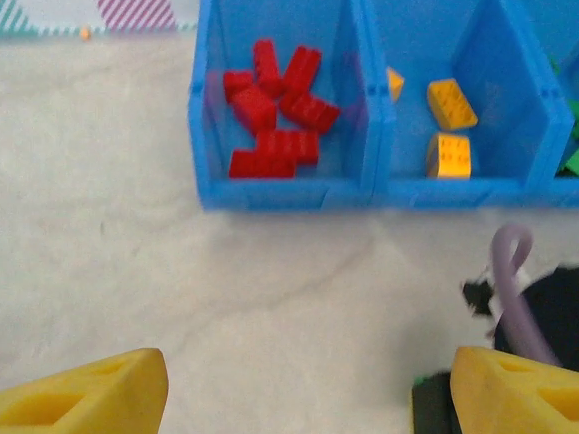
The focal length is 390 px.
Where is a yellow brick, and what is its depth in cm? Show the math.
Position in the image: (449, 151)
Endpoints: (427, 155), (470, 155)
Size in the image = 470 − 427 = 43 px
Physical size ≈ 4.3 cm
Depth = focal length × physical size ÷ size in the image = 390 × 4.3 ÷ 43 = 39.0 cm
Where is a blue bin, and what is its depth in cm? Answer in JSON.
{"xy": [316, 13], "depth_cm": 42.5}
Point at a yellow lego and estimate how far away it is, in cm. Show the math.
Position in the image: (449, 106)
Endpoints: (434, 113), (465, 97)
Size in the image = √((465 − 434)² + (113 − 97)²) = 35 px
Physical size ≈ 3.9 cm
Depth = focal length × physical size ÷ size in the image = 390 × 3.9 ÷ 35 = 43.5 cm
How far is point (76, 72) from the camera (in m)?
0.46
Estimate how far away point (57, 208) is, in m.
0.38
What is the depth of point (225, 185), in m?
0.34
